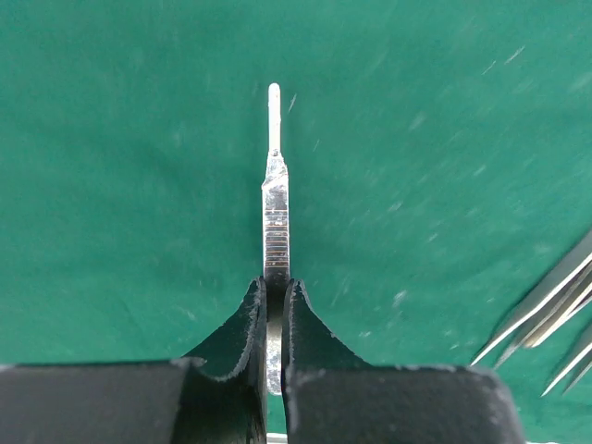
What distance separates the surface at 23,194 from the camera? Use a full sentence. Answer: The distance from the camera to the surface at 23,194 is 0.148 metres.
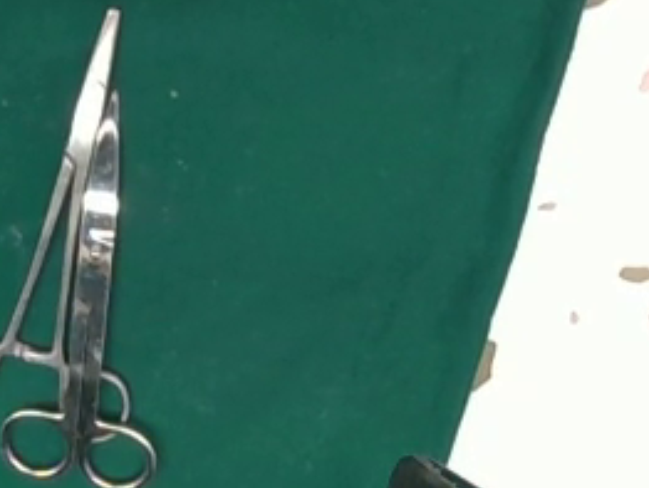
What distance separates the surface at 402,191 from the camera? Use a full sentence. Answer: The distance from the camera to the surface at 402,191 is 0.285 metres.
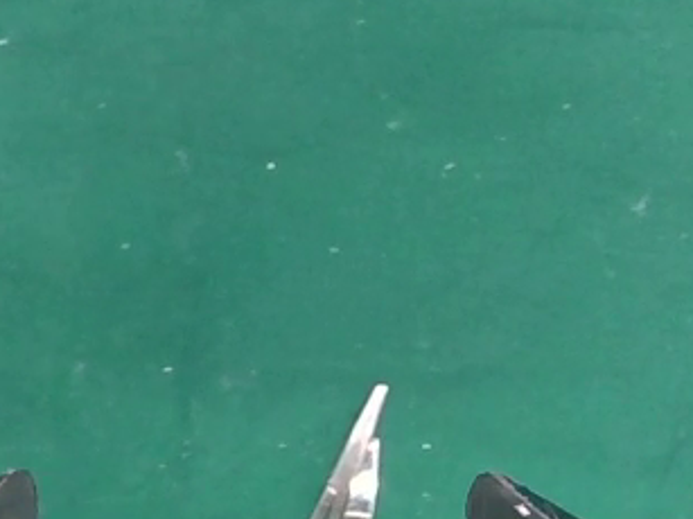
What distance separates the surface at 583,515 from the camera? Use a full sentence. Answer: The distance from the camera to the surface at 583,515 is 0.295 metres.
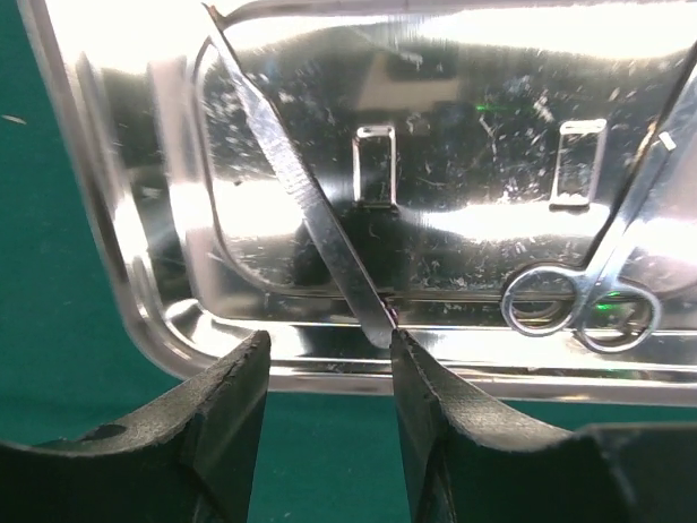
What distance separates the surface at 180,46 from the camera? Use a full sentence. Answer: The distance from the camera to the surface at 180,46 is 0.128 metres.
